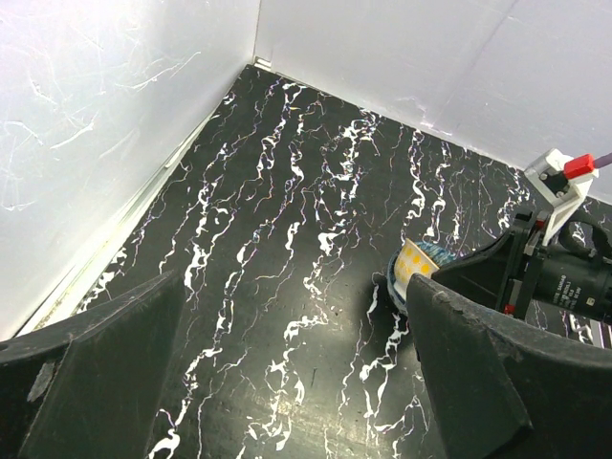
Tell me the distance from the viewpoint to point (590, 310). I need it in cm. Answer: about 31.5 centimetres
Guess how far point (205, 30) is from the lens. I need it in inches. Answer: about 21.7 inches
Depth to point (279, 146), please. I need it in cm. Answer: about 65.0 centimetres
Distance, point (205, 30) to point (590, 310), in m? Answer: about 0.584 metres
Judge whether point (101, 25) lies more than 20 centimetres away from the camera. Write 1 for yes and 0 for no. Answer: 1
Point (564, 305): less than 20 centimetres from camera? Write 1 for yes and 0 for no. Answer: 0
